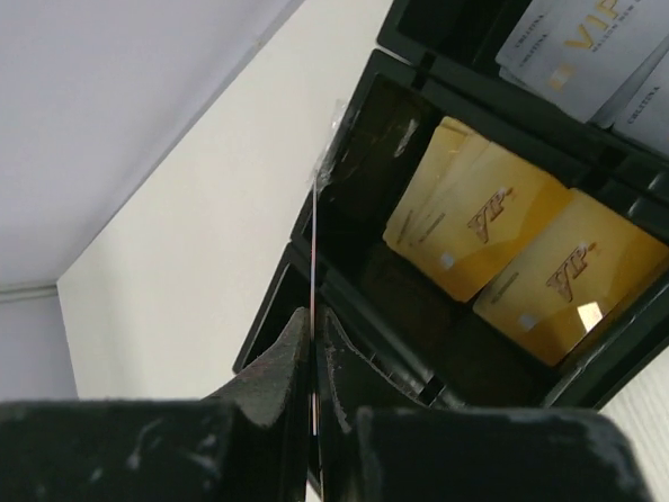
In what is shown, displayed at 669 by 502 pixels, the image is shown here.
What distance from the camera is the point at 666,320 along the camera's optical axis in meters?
0.176

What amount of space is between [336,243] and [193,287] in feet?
0.952

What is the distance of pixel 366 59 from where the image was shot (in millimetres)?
319

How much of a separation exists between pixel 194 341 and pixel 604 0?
18.77 inches

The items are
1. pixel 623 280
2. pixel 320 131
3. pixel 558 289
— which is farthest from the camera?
pixel 320 131

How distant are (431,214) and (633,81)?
0.385 feet

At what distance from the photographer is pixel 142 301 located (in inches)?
23.70

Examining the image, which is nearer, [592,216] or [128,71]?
[592,216]

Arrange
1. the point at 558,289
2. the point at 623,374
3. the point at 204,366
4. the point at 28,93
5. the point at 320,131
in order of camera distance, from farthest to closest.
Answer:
the point at 204,366 → the point at 28,93 → the point at 320,131 → the point at 558,289 → the point at 623,374

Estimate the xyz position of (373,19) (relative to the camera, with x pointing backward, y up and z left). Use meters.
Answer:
(-0.313, 0.164, -0.027)

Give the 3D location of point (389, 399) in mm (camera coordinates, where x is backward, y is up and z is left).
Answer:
(-77, -26, -9)

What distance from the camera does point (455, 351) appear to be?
0.226 meters

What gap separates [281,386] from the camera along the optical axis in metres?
0.082

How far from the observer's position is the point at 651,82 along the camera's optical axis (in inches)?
7.80

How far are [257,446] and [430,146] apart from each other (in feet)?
0.829

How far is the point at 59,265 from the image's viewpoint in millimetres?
851

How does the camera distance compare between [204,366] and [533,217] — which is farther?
[204,366]

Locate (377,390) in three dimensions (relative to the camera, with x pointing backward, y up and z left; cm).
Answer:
(-8.1, -2.5, -0.8)

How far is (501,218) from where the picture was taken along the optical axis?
242 millimetres

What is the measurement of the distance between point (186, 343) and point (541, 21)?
472mm

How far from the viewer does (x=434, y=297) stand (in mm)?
265

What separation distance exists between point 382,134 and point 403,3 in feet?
0.219
